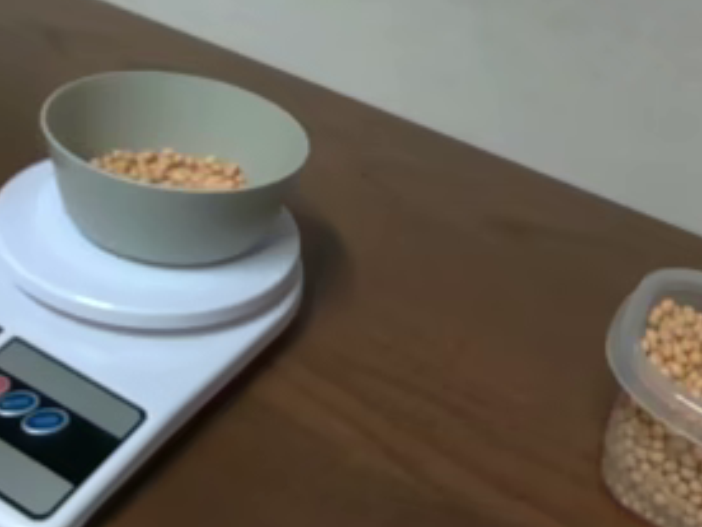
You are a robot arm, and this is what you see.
| depth excess of the spot at pixel <34, 118> over the spot at pixel <250, 271> | 15.9 cm. |
| the spot at pixel <456, 240> depth from viewpoint | 51.7 cm. |
| sensor-to-spot at pixel <654, 14> distance | 56.1 cm. |
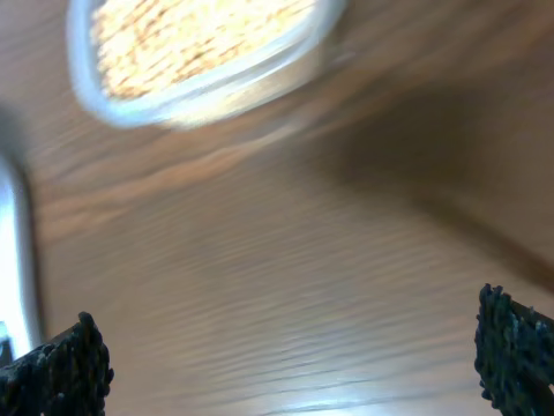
| the spot at pixel <207, 99> depth from viewpoint | 20.3 cm. |
| sensor-to-spot at pixel <298, 222> distance | 24.2 cm. |
